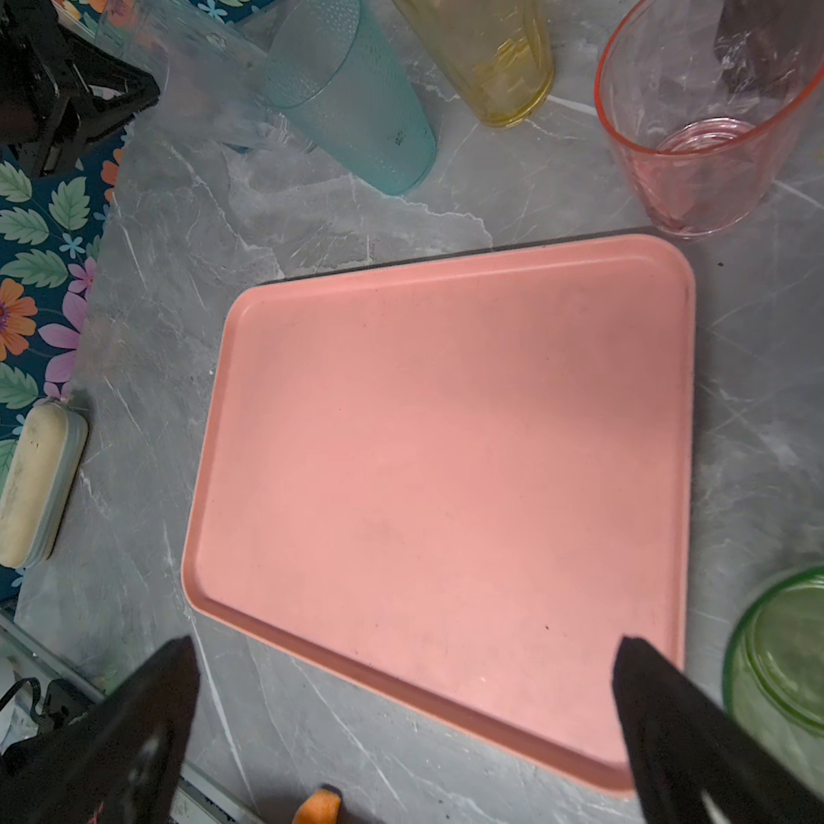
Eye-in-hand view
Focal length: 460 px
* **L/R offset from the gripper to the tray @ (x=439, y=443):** right by 30 mm
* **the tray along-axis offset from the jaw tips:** 206 mm
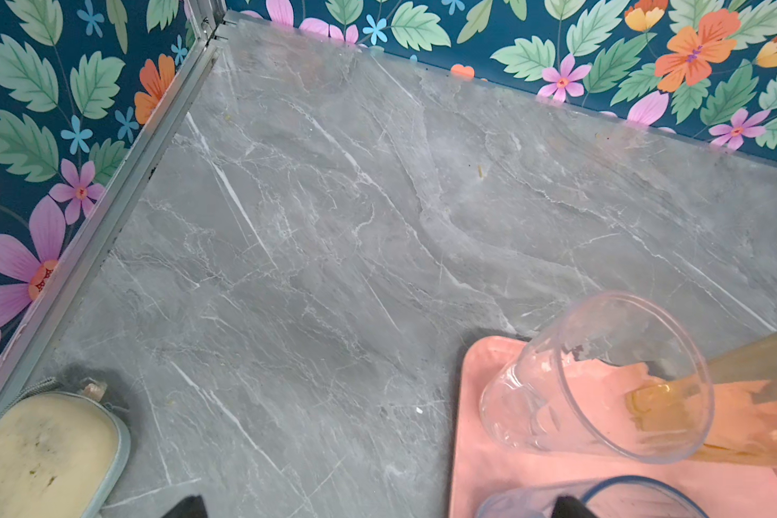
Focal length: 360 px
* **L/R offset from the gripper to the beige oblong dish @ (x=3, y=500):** left by 221 mm
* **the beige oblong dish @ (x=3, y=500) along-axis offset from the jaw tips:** 75 mm
